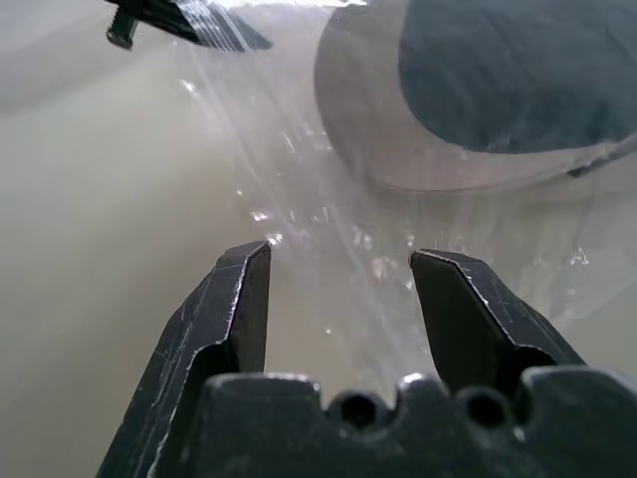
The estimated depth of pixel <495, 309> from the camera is 2.6 in.
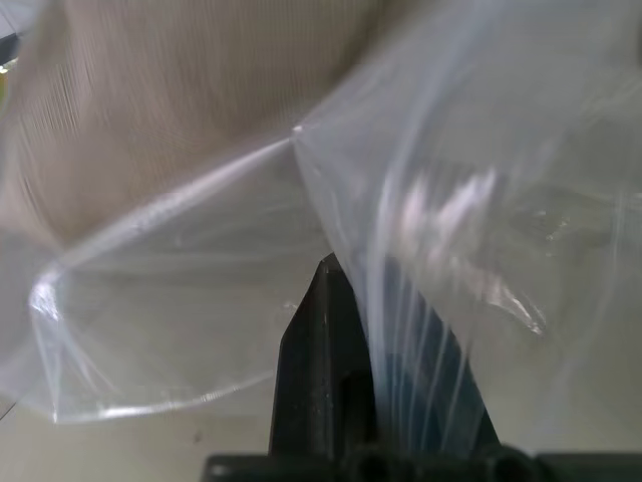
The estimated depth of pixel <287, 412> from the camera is 2.5 in.
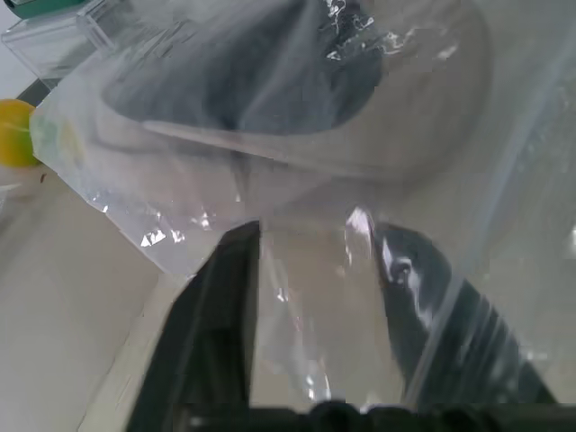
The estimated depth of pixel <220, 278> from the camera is 2.9 in.
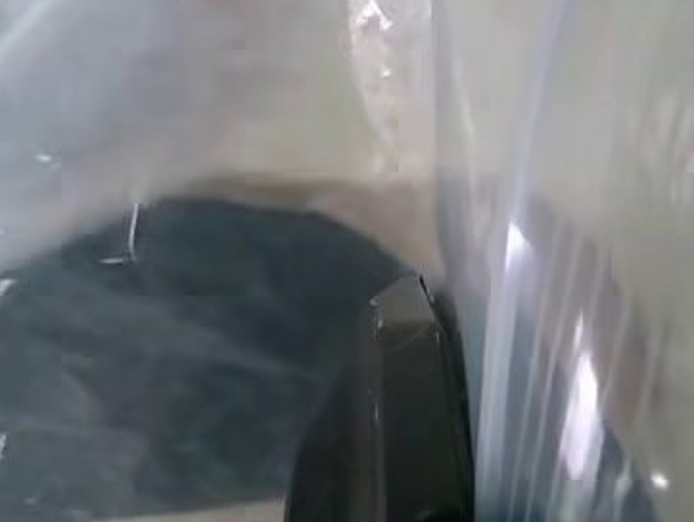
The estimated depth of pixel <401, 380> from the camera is 2.7 in.
